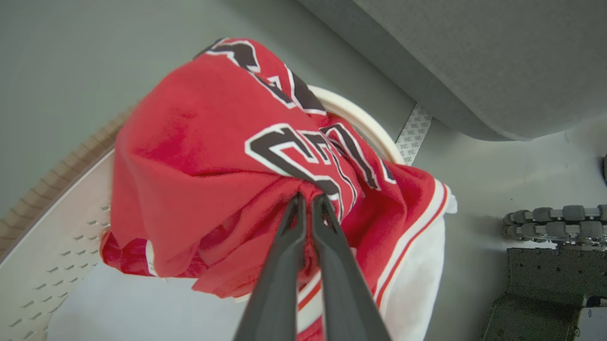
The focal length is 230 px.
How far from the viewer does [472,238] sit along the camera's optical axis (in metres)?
0.381

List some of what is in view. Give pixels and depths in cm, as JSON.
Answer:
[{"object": "plain pale cloth", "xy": [132, 308], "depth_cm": 18.5}, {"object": "red jersey", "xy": [199, 142], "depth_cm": 9.7}, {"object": "basket", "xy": [52, 246], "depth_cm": 12.9}]

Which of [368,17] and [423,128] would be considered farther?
[423,128]

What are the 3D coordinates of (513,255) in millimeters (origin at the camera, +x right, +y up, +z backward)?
(338, -121, -354)

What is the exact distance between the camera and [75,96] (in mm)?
254

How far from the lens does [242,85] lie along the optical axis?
103 mm

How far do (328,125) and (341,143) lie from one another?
0.72 inches

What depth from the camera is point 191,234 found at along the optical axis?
0.332ft

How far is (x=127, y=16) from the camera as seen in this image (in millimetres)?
288

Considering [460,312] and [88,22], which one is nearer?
[88,22]

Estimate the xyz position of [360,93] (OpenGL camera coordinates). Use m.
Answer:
(0.093, 0.142, -0.373)

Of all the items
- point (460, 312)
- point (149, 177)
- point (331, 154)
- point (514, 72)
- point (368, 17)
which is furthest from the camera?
point (460, 312)

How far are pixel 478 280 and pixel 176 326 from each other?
0.438 m

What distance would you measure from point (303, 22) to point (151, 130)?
36.3 cm

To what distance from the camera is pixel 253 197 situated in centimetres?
9.8

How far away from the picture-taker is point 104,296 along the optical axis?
7.09 inches

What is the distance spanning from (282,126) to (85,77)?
310 mm

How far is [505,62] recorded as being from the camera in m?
0.223
